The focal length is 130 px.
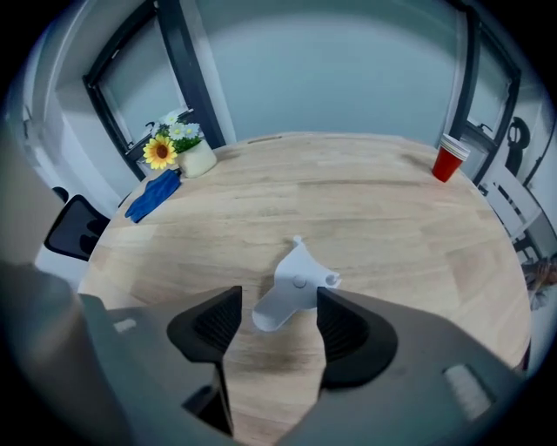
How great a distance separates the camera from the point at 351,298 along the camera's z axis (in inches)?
2.64

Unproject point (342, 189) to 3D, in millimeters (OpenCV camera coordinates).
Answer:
(105, -53, 201)

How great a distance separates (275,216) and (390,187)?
0.21 m

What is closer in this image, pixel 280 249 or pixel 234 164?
pixel 280 249

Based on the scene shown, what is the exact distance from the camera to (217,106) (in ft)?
1.84

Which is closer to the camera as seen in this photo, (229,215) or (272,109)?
(229,215)

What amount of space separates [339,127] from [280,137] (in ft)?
1.68

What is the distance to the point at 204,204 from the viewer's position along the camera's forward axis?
9.26 inches

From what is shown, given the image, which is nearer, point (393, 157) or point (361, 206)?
point (361, 206)

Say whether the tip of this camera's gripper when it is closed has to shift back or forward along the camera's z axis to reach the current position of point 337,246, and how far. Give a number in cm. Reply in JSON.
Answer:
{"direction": "forward", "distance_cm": 3.8}

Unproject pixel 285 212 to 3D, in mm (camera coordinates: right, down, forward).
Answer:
(10, -14, 189)

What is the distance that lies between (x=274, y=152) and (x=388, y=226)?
30.6cm

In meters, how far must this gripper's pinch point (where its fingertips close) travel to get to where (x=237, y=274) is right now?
0.06

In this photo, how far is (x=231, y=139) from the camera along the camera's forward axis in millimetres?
730

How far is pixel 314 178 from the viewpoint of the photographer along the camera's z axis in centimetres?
22.9

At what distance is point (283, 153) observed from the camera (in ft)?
1.01

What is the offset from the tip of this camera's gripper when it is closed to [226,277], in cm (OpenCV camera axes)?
(-5.5, 1.3, 3.6)

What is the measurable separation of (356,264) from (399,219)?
0.10 m

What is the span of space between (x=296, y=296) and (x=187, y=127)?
346 mm

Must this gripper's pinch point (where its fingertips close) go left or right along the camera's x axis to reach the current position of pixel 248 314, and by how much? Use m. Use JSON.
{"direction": "left", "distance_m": 0.024}

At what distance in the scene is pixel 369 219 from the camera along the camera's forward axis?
0.523 feet

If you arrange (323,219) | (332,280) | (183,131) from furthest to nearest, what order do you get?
1. (183,131)
2. (323,219)
3. (332,280)

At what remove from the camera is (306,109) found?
0.58 metres

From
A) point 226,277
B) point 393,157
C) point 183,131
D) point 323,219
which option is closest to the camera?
point 226,277

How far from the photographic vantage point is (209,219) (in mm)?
206

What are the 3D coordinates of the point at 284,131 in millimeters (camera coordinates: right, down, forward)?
(32, -543, 692)

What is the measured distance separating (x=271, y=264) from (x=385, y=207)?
0.19 metres
